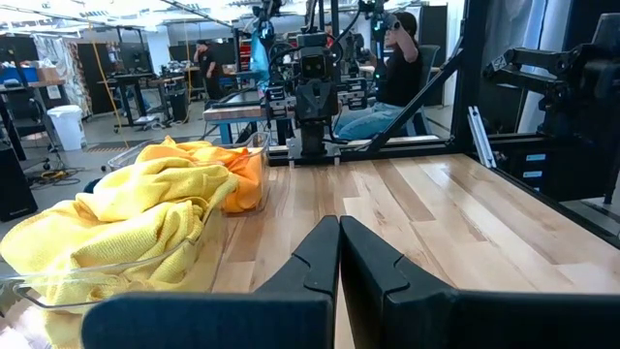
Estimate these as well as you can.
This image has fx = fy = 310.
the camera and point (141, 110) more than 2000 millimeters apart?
Yes.
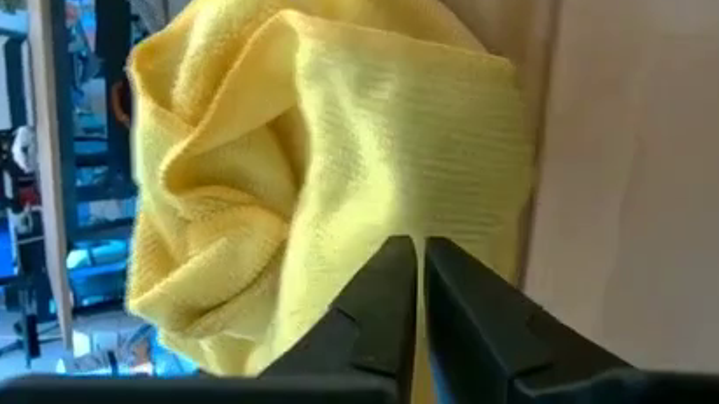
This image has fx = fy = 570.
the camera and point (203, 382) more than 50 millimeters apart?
No.
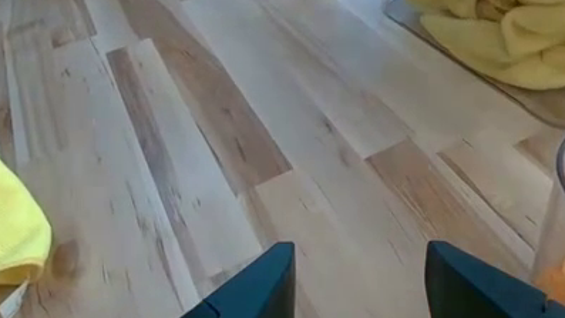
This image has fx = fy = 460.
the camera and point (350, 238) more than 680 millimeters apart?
No.
